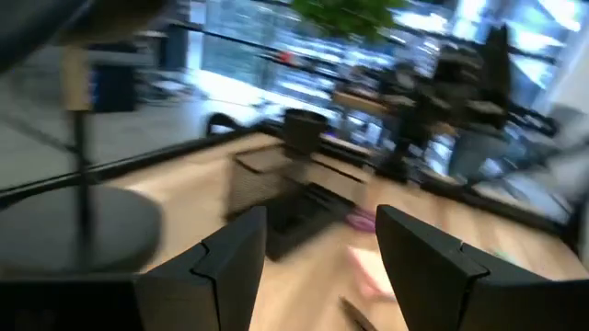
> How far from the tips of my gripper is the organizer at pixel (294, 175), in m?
0.31 meters
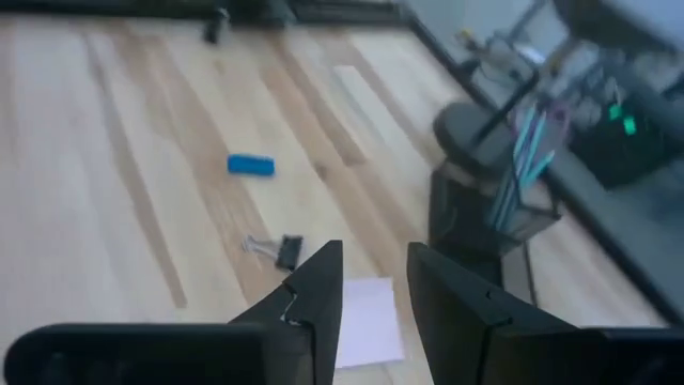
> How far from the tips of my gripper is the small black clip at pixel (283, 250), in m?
0.24 meters
